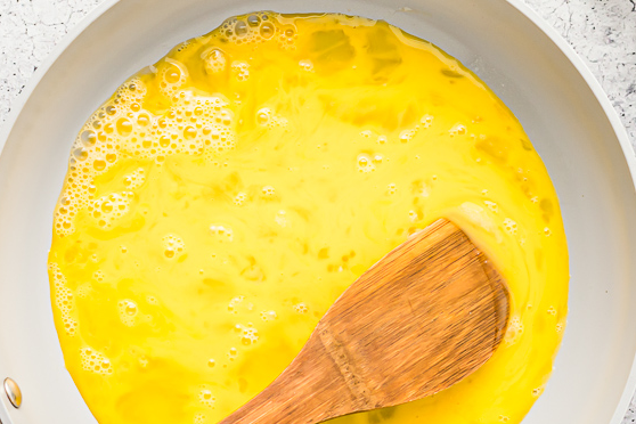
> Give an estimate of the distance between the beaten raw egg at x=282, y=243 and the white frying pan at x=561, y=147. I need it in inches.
about 4.8 in
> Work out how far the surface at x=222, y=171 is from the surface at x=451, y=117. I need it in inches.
about 3.8 in
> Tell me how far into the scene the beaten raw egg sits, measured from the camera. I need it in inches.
about 15.3 in
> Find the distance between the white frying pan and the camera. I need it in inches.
about 15.4 in
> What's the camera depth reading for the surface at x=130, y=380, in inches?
about 15.2 in
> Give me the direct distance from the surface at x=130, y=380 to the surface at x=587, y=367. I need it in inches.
about 7.3 in
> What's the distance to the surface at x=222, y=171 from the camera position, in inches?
about 15.2 in
